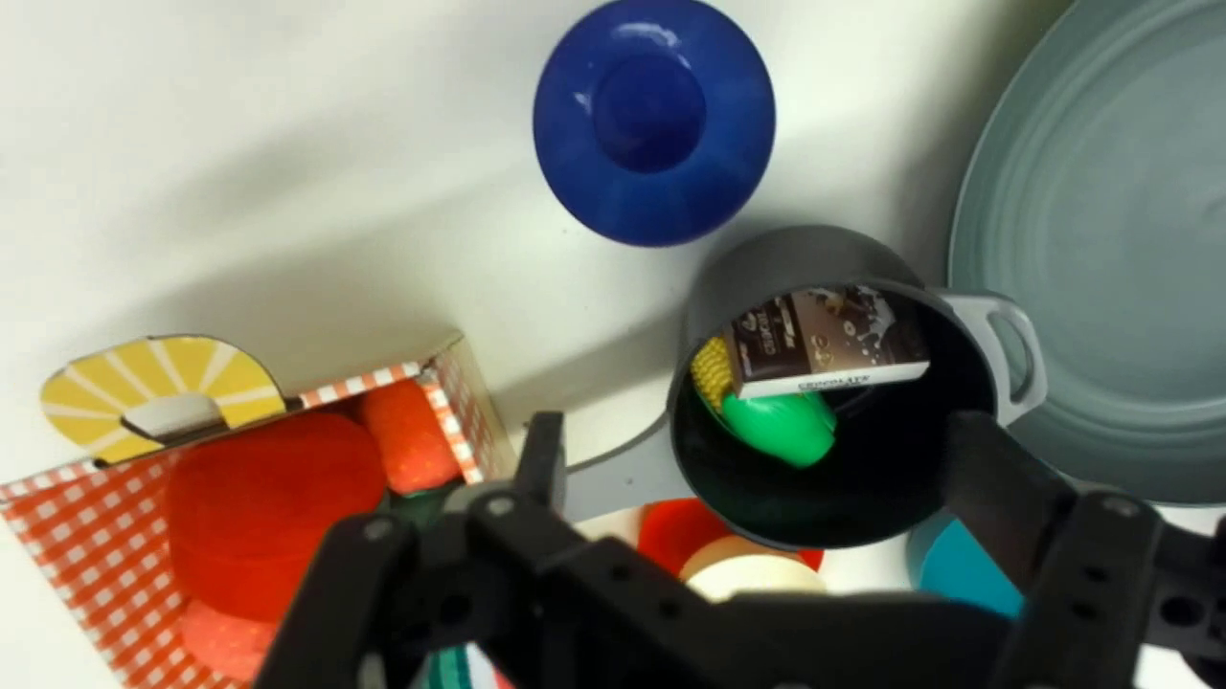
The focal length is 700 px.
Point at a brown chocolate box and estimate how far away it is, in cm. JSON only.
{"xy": [828, 340], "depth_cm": 27.4}
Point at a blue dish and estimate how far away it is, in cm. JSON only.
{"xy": [654, 122], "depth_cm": 22.1}
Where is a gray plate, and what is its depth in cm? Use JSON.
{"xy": [1121, 267], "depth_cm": 31.1}
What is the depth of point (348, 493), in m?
0.260
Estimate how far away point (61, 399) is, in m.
0.229
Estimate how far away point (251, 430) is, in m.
0.258
